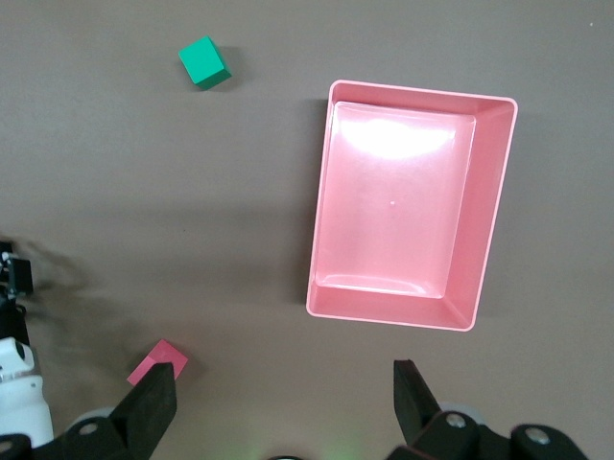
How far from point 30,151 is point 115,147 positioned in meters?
0.142

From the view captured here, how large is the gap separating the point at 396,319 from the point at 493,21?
18.13 inches

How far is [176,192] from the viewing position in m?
0.604

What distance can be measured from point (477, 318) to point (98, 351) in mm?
674

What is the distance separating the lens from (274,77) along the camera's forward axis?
0.565 meters

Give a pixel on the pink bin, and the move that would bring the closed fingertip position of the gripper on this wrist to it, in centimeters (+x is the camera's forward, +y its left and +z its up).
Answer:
(491,210), offset (34.3, -26.1, 8.9)

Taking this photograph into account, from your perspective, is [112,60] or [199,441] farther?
[199,441]

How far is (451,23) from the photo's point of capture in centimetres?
54.2

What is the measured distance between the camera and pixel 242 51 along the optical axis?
22.00 inches

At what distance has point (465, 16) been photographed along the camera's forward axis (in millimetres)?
540

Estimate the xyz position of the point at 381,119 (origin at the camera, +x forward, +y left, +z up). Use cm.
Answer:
(57.1, -11.1, 17.3)

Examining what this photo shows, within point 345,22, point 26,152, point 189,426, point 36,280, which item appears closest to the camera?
point 345,22

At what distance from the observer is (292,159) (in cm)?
58.9

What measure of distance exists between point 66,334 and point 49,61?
460 mm

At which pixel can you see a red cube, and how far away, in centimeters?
(164, 350), 63.8 centimeters

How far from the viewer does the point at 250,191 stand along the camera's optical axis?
1.971ft

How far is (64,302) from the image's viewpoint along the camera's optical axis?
0.649 meters

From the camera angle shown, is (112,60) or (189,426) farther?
(189,426)

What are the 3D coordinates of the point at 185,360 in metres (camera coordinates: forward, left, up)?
(0.655, 0.219, -0.229)

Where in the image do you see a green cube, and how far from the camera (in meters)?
[203,62], 0.519 meters
